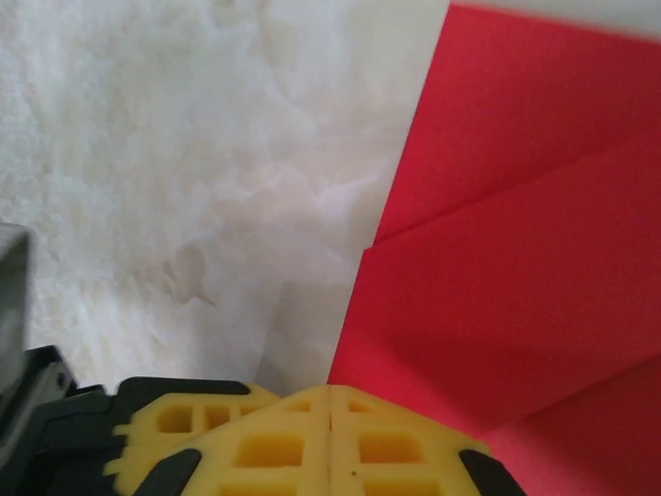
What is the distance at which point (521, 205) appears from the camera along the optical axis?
3.23 inches

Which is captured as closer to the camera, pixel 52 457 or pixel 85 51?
pixel 52 457

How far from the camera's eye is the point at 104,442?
102 millimetres

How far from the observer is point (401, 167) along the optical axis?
100mm

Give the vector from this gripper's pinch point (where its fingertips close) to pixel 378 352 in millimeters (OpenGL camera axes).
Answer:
(13, 8, -19)

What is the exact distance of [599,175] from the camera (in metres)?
0.072

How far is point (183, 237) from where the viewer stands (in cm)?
17.7

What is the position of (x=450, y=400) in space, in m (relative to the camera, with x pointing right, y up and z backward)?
(0.029, -0.036, -0.099)

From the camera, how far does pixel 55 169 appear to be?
27.8 centimetres

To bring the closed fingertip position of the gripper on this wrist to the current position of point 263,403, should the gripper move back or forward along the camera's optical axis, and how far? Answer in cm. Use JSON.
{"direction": "forward", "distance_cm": 3.1}

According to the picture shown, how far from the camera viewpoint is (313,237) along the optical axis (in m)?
0.125

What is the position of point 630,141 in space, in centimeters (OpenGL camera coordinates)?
(5.0, 1.9, -6.7)

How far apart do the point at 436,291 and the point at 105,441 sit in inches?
3.61

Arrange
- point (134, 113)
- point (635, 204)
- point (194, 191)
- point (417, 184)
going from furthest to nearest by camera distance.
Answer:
1. point (134, 113)
2. point (194, 191)
3. point (417, 184)
4. point (635, 204)

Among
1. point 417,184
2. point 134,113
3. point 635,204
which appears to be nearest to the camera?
point 635,204

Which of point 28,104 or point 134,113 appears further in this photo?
point 28,104

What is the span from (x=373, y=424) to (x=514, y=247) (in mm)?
46

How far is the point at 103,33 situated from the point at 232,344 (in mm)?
166

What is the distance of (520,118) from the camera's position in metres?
0.078

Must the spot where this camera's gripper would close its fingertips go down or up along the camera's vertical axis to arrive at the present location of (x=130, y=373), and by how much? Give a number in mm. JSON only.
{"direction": "down", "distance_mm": 37}

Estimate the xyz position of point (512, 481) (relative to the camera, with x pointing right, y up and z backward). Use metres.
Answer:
(0.025, -0.032, -0.056)

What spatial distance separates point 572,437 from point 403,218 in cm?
5.9

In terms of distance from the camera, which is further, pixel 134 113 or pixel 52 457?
pixel 134 113

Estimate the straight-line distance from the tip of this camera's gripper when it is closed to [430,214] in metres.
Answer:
0.050

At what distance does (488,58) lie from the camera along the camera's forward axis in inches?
3.22

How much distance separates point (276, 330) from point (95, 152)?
0.539ft
